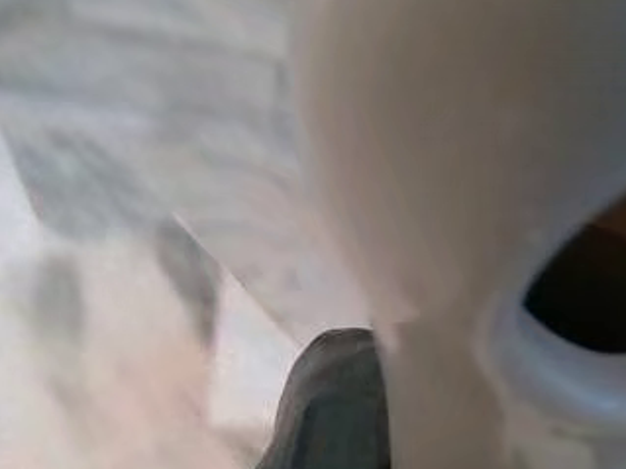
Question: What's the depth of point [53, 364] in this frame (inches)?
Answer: 39 in

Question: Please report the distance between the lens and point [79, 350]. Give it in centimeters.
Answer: 101 cm

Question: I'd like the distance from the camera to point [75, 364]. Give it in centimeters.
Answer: 100 cm

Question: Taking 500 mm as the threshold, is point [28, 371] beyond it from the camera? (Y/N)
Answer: Y

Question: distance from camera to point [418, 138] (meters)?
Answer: 0.05 m

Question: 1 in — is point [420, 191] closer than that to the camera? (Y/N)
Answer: N

